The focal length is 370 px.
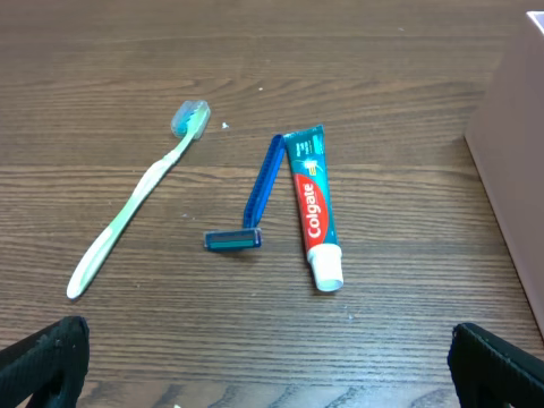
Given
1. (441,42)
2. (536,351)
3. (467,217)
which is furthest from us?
(441,42)

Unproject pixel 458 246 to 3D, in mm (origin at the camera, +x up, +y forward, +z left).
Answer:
(-29, 246, -125)

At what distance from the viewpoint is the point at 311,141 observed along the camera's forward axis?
29.2cm

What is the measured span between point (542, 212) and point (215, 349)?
203 mm

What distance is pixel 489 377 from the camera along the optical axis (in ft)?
0.257

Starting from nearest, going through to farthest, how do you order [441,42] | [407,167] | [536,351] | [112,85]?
[536,351] → [407,167] → [112,85] → [441,42]

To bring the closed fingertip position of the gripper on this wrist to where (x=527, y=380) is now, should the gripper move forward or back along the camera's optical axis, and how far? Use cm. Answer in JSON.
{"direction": "back", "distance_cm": 2.8}

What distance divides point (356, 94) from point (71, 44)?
1.078ft

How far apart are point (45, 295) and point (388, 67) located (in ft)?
1.197

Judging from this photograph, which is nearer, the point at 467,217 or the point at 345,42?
the point at 467,217

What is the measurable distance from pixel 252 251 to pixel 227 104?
16.2cm

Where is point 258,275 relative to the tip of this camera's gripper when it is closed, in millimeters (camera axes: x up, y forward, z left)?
(-12, 139, 8)

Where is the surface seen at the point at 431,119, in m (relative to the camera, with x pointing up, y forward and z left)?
(0.076, 0.329, -0.143)

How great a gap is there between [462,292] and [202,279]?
162mm

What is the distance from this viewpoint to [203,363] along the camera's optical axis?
7.94 inches

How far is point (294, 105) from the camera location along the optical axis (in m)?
0.343

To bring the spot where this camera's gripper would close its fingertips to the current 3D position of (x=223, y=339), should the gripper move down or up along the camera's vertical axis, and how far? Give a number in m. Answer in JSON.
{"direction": "down", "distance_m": 0.043}

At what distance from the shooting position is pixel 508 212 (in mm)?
245

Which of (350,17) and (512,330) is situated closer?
(512,330)

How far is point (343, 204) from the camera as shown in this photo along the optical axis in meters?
0.269

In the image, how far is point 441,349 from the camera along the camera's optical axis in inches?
8.04

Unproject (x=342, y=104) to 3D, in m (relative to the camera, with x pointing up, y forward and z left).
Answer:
(0.093, 0.344, -0.066)

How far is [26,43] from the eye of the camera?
1.394 ft

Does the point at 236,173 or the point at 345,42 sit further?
the point at 345,42

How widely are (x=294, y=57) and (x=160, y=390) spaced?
340mm

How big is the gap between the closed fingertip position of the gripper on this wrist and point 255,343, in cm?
12.2

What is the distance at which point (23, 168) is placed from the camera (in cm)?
29.7
